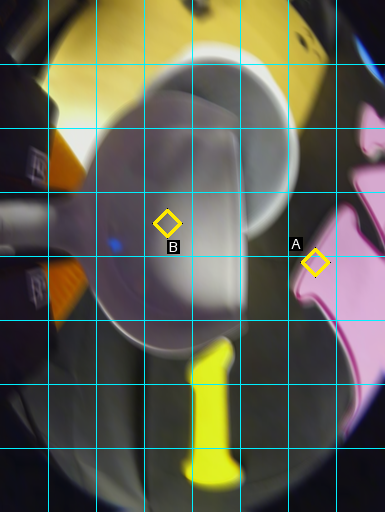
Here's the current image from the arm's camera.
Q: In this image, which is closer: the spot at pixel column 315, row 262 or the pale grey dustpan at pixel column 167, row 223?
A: The pale grey dustpan at pixel column 167, row 223 sits closer.
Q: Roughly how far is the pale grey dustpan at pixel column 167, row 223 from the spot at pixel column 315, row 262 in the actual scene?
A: Straight line: 218 millimeters.
